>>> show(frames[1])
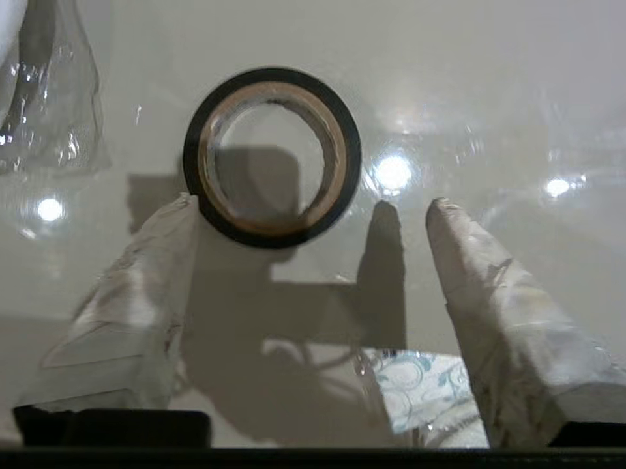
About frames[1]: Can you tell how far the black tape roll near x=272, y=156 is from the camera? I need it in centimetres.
34.4

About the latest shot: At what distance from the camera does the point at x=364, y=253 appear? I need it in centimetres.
35.6

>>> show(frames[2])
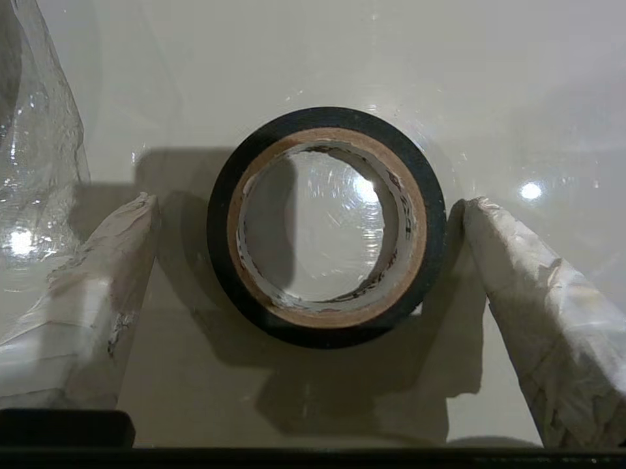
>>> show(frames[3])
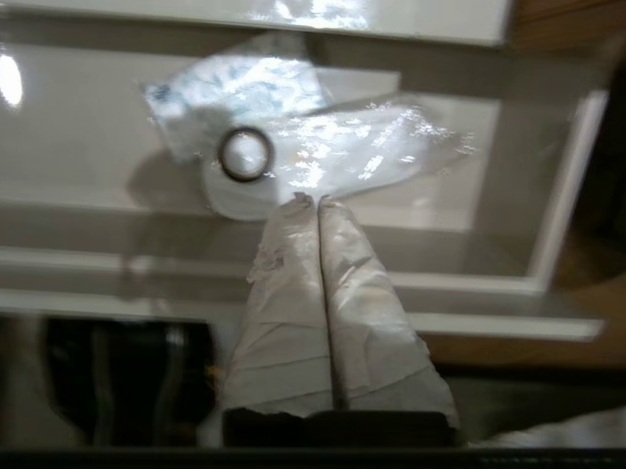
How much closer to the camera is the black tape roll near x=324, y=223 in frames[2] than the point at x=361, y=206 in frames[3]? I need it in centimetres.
23.5

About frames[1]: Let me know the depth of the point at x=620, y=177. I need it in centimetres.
35.0

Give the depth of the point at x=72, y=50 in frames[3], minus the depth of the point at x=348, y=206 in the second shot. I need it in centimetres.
13.9

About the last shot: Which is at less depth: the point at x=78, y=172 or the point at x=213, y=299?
point at x=213, y=299

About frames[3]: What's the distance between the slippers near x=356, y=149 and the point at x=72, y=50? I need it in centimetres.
34.2

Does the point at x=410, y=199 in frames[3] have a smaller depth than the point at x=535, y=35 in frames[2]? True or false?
false

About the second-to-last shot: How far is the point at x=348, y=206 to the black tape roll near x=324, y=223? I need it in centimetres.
2.2

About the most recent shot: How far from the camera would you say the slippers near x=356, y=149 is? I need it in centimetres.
49.4

